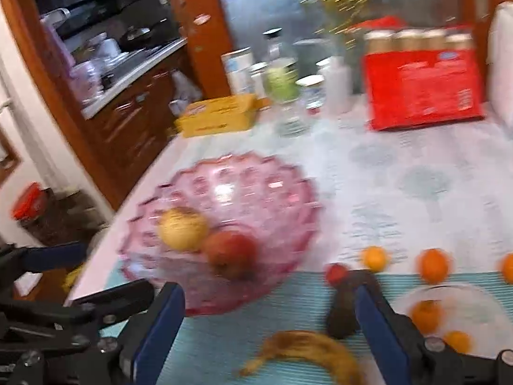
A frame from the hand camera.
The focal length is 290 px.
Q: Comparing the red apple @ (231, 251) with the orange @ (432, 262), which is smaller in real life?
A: the orange
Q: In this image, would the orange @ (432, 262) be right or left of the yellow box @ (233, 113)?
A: right
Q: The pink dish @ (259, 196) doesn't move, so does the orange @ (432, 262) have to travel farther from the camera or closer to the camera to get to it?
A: farther
